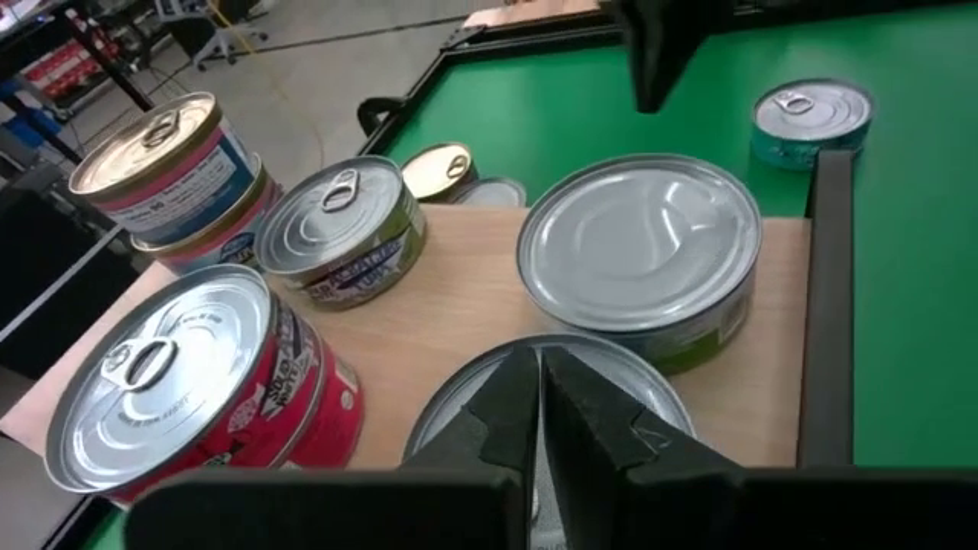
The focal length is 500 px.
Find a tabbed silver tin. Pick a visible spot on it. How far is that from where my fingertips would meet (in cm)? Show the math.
Where the fingertips would meet: pixel (539, 366), depth ≈ 11.0 cm
Tabbed silver tin: pixel (340, 229), depth ≈ 24.5 cm
Ahead = object depth − fingertip depth = 24.5 − 11.0 = 13.5 cm
Right of the fingertips ≈ -8.6 cm
Down from the fingertips ≈ -4.4 cm
Straight-line distance = √(ahead² + right² + down²) = √(13.5² + (-8.6)² + (-4.4)²) = 16.6 cm
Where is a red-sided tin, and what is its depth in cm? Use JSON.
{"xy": [168, 381], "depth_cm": 16.8}
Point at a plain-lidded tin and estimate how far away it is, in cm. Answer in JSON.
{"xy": [642, 251], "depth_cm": 16.8}
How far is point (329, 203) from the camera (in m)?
0.266
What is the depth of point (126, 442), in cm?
15.2
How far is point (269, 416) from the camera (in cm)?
15.9
